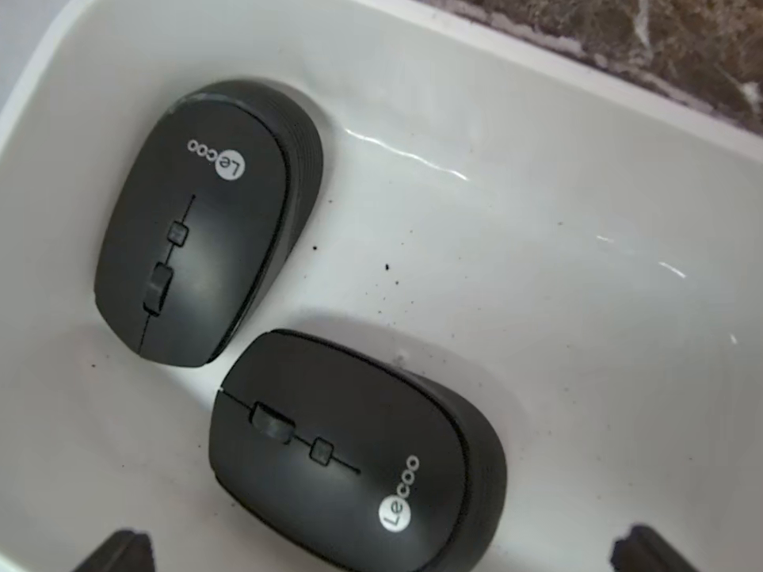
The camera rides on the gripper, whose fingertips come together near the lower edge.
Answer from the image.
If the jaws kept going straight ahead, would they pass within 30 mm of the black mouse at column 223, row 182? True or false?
false
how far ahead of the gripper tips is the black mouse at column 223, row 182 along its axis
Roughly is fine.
Estimated 10 cm.
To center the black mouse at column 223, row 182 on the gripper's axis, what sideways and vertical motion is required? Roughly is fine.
The gripper should go 5 cm to the left and 3 cm up.
